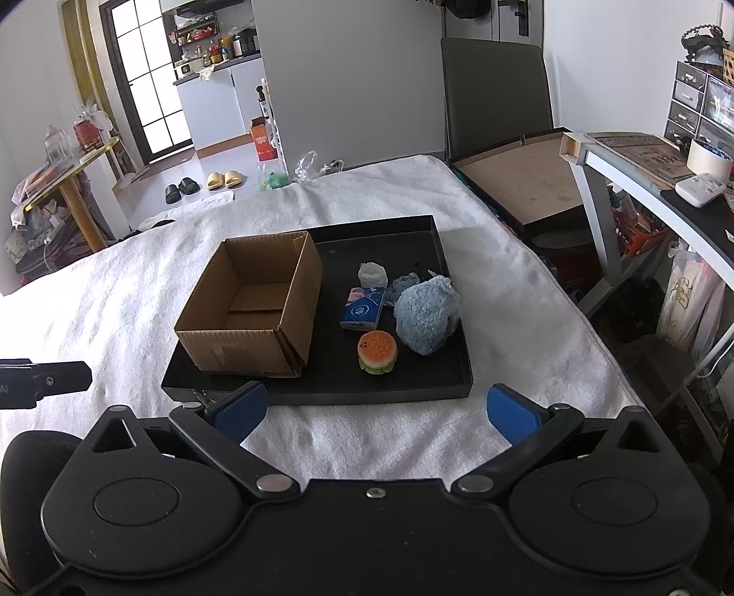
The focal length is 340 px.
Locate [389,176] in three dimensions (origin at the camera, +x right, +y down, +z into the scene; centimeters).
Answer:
(3.0, -30.5, 79.3)

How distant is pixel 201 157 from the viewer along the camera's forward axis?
97.73 inches

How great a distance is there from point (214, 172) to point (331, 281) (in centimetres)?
217.9

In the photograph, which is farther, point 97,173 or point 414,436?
point 97,173

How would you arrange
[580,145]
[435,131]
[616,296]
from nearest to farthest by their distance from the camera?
[580,145]
[616,296]
[435,131]

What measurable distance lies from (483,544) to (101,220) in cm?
216.8

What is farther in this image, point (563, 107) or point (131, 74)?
point (131, 74)

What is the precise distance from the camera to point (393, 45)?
1.340 m

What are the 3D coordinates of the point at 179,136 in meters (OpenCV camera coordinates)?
(-1.950, -1.626, 2.673)

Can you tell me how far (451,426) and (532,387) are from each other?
0.113 meters

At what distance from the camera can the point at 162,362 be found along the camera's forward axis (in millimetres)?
461

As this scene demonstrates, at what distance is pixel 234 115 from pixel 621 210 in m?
2.807

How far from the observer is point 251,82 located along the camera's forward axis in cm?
215.5

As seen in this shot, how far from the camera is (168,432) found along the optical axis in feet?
0.240

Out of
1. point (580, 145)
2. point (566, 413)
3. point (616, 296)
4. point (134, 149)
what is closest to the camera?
point (566, 413)

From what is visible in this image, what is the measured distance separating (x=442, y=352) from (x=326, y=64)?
1.542 meters

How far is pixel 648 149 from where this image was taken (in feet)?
1.218

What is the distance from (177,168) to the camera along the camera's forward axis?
241.8cm

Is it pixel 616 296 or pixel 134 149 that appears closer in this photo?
pixel 616 296

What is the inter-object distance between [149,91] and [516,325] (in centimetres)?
356.1

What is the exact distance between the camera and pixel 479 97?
81.1cm

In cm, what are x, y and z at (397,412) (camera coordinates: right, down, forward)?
(2.5, 13.0, 38.8)

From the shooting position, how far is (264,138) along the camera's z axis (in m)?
2.034
